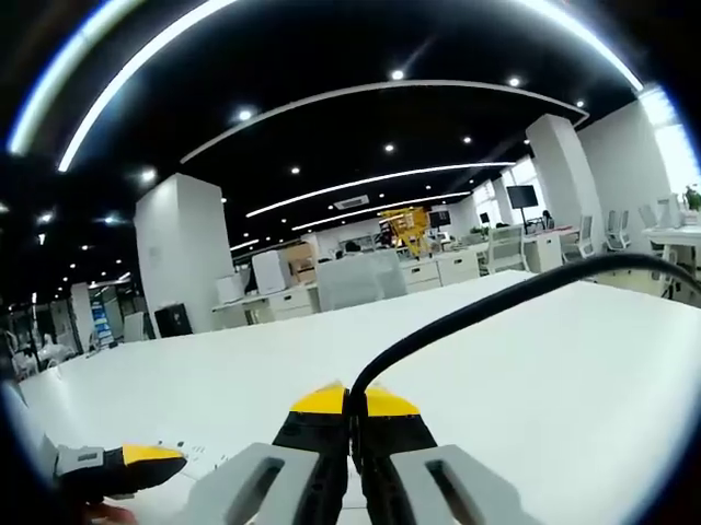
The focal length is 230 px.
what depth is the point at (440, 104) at The range from the camera to the point at (440, 104) is 241.2 centimeters.
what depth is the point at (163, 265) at The range from the camera to the point at (163, 265) is 205.8 centimeters.
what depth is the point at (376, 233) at The range from the camera to the point at (376, 233) is 490.8 centimeters.
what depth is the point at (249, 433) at The range from the camera to the point at (249, 433) is 18.0 centimeters.
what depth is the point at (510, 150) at The range from the camera to the point at (510, 150) is 360.7 centimeters.
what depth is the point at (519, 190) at The range from the camera to the point at (519, 190) is 263.9 centimeters.
